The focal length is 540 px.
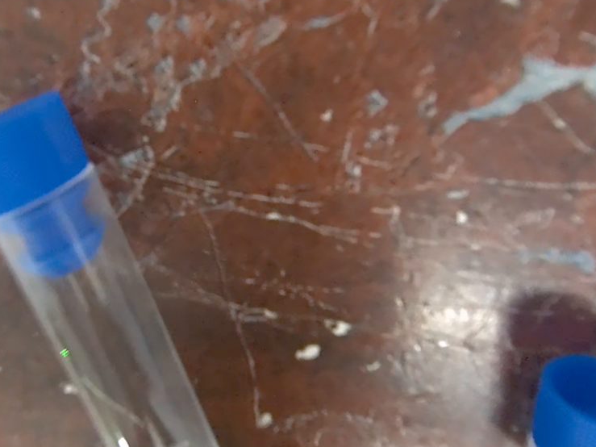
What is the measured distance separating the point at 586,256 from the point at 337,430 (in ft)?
0.145

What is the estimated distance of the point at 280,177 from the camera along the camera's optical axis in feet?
0.248

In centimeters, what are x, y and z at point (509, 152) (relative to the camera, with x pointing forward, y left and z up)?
(7.6, -2.7, 0.9)

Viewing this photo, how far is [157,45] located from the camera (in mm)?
68

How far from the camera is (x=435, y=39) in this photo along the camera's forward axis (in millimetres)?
70

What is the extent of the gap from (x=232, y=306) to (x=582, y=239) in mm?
49

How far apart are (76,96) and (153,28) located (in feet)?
0.045

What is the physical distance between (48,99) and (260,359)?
48 millimetres

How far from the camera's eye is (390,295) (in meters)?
0.084

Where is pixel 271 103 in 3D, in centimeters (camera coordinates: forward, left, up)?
(7.2, 0.4, 1.5)

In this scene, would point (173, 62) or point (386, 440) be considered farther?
point (386, 440)

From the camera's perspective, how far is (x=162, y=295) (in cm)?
8.2

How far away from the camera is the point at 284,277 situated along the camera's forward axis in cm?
8.2

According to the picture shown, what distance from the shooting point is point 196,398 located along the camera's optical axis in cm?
8.9

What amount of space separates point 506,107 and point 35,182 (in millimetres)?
61

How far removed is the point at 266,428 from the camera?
0.302 ft

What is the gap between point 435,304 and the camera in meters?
0.085

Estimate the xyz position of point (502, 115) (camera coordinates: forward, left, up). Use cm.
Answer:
(7.5, -2.6, 1.3)

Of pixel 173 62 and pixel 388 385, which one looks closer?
pixel 173 62
